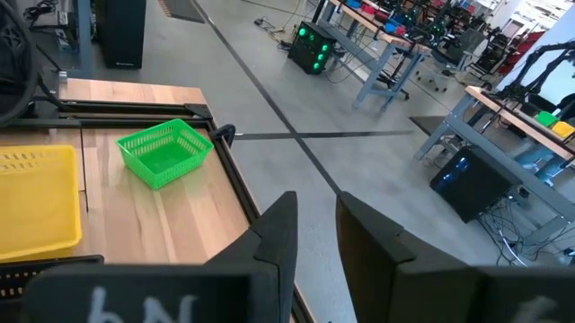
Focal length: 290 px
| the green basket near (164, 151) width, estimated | 152 millimetres |
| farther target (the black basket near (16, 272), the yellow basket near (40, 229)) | The yellow basket |
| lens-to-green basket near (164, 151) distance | 621 millimetres |
